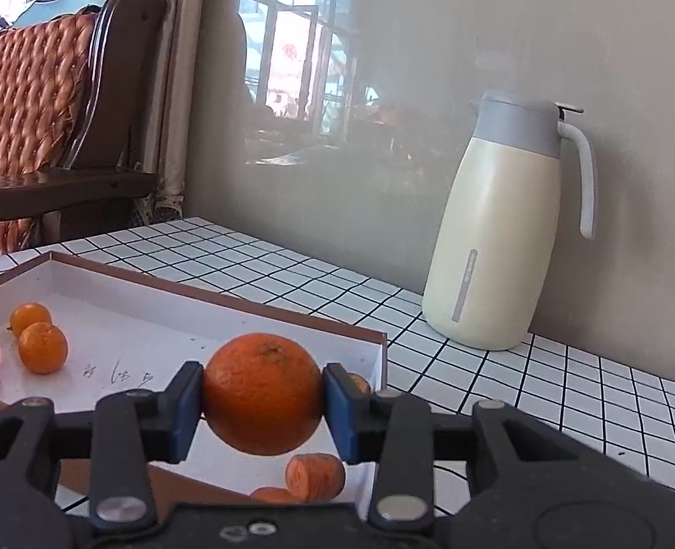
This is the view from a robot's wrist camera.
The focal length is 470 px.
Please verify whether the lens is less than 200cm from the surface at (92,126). Yes
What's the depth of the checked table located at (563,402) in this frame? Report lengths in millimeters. About 434mm
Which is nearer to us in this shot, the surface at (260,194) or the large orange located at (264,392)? The large orange located at (264,392)
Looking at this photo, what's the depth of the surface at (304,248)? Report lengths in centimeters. About 76.8cm
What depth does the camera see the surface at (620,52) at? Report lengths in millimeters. About 492mm
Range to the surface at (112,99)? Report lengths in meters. About 0.700m
